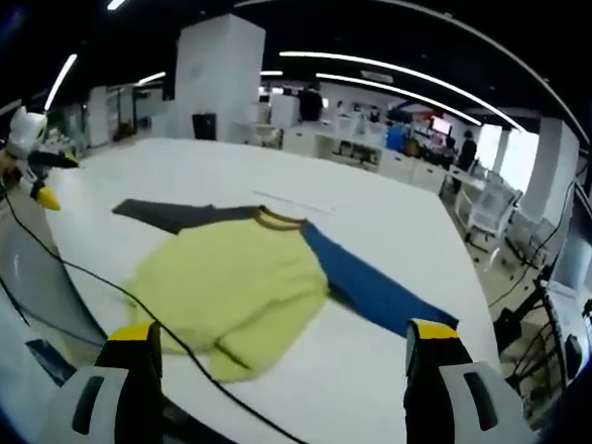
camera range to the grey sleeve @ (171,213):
1.7 feet.
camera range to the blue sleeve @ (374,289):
1.2 feet.
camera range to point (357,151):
14.6 feet.
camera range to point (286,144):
8.3 feet.
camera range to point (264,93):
17.8 feet.
